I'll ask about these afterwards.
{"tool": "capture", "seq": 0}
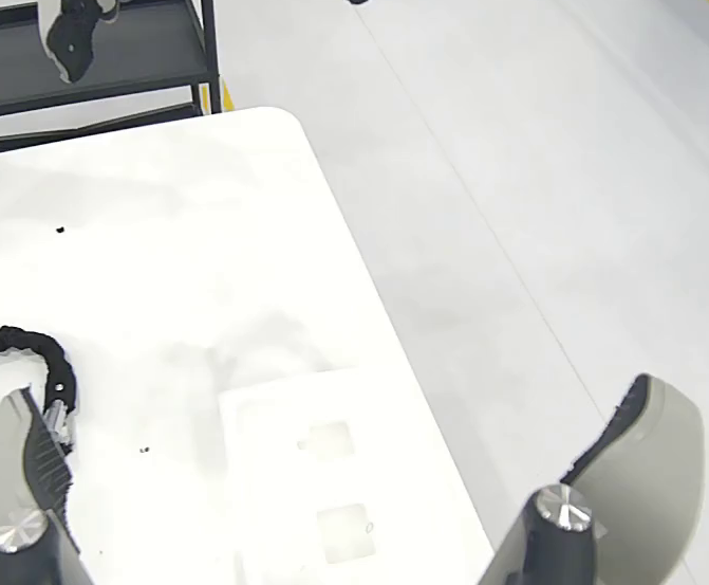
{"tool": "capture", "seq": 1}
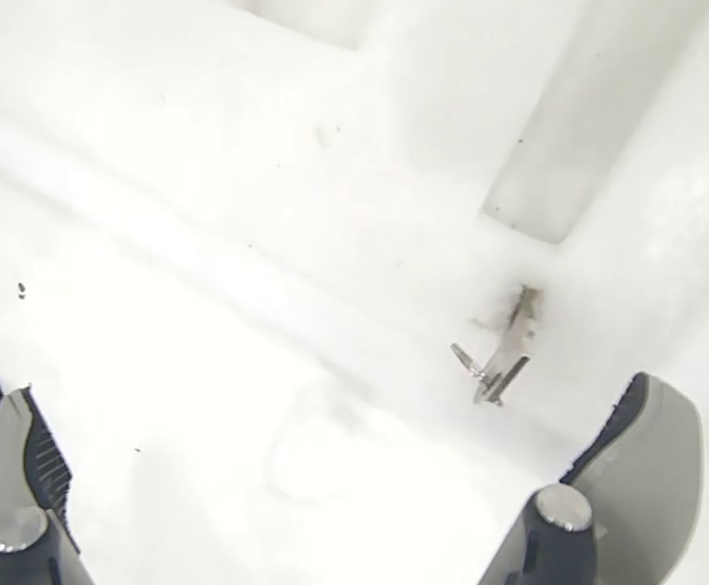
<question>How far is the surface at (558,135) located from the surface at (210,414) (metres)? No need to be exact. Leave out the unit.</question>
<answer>0.2</answer>
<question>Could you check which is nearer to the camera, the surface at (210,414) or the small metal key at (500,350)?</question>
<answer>small metal key at (500,350)</answer>
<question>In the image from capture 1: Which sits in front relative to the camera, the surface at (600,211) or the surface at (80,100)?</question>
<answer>surface at (600,211)</answer>
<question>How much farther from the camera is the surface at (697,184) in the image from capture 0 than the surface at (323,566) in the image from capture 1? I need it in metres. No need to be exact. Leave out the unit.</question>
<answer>1.6</answer>
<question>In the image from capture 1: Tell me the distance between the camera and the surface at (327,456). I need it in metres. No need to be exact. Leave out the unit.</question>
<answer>0.2</answer>
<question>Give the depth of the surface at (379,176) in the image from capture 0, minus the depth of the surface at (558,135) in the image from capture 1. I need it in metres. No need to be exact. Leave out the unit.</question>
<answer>1.5</answer>
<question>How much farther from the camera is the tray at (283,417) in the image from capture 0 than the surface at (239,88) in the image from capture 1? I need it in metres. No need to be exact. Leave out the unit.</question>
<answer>0.3</answer>
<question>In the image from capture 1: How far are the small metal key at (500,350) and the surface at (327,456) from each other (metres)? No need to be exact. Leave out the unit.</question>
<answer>0.1</answer>
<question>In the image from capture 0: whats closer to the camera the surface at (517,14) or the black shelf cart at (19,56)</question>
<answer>black shelf cart at (19,56)</answer>
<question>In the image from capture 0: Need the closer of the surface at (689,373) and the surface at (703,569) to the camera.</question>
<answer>surface at (703,569)</answer>
